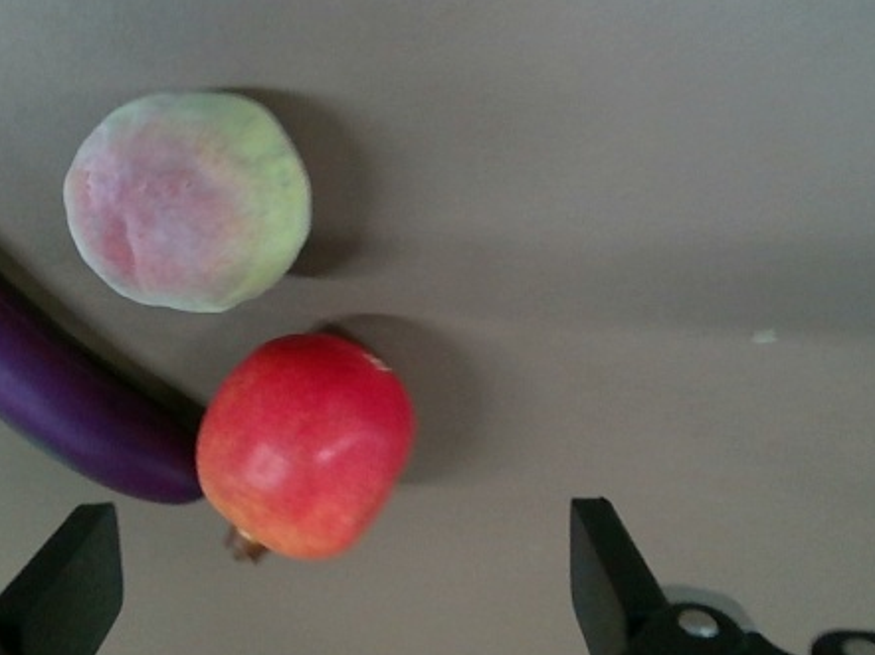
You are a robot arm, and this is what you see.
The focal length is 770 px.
to line up with the gripper, the tan-green fruit at column 187, row 200 should go in the frame to the right.
The red fruit at column 307, row 442 is the target; the vertical direction the tan-green fruit at column 187, row 200 needs to travel in the image is down.
To line up with the red fruit at column 307, row 442, the gripper should sidestep left.
